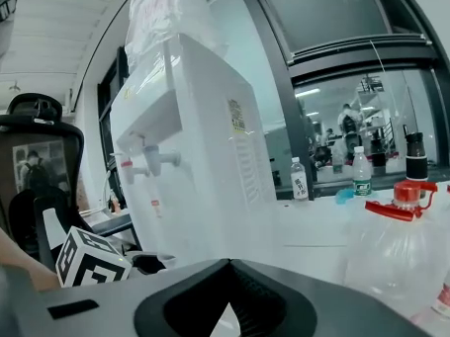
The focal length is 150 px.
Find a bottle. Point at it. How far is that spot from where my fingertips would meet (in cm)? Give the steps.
Where the fingertips would meet: pixel (224, 259), depth ≈ 10.7 cm
Bottle: pixel (298, 173), depth ≈ 59.3 cm
Forward = object depth - fingertip depth = 59.3 - 10.7 = 48.6 cm
Right of the fingertips ≈ 27.6 cm
Down from the fingertips ≈ -12.0 cm
Straight-line distance = √(forward² + right² + down²) = √(48.6² + 27.6² + (-12.0)²) = 57.2 cm
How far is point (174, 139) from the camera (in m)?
0.234
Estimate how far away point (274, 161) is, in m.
0.960
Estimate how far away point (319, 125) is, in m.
0.704
